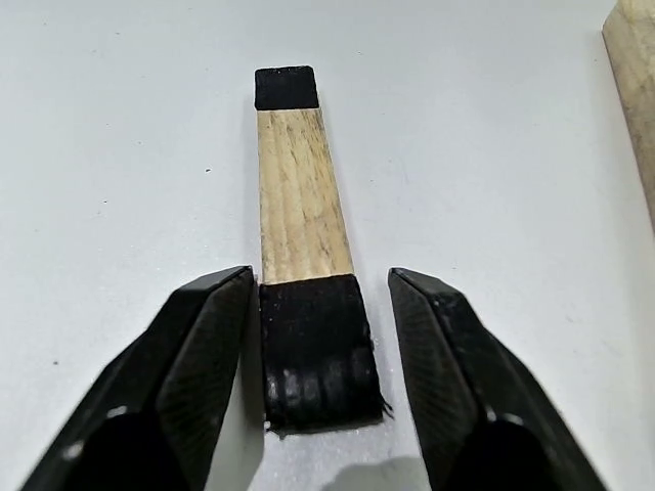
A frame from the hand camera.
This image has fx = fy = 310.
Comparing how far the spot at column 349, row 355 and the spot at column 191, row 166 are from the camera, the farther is the spot at column 191, row 166.
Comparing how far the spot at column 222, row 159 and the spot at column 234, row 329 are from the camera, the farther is the spot at column 222, row 159.
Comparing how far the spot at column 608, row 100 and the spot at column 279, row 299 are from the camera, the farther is the spot at column 608, row 100.
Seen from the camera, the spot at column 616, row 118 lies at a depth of thirteen centimetres.
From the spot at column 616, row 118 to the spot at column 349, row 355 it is sixteen centimetres.
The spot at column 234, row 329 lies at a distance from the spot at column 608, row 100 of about eighteen centimetres.
